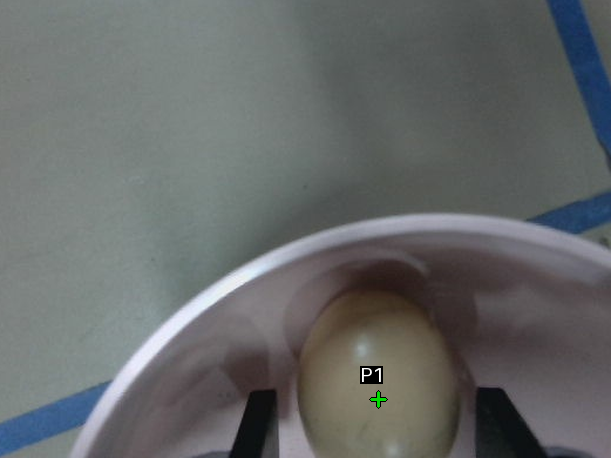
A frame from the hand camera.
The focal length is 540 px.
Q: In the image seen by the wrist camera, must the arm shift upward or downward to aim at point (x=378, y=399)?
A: Up.
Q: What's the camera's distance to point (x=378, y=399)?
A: 13.9 centimeters.
